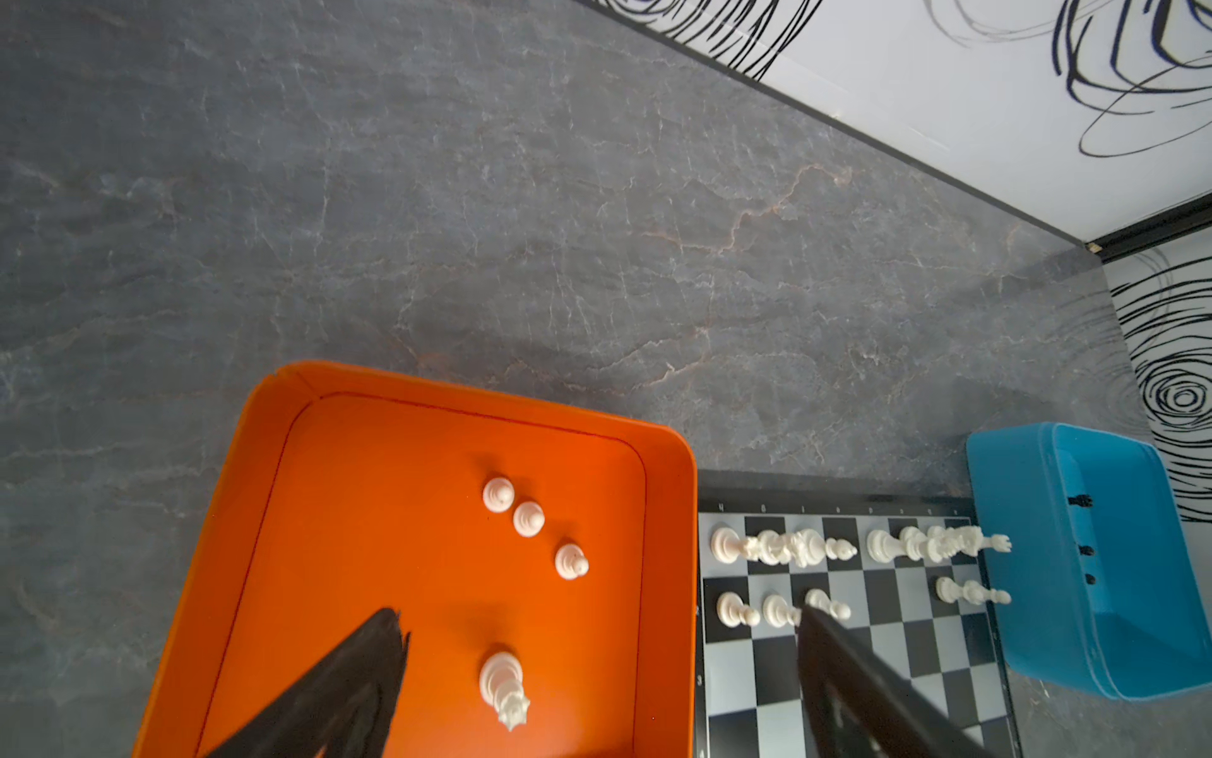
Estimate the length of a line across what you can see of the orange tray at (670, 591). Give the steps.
True span ≈ 18.2 cm
Opposite edges: (192, 559), (697, 559)
Span in the image = 697 − 192 = 505 px
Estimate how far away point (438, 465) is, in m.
0.21
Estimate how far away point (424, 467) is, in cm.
21.0
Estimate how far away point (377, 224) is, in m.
0.23
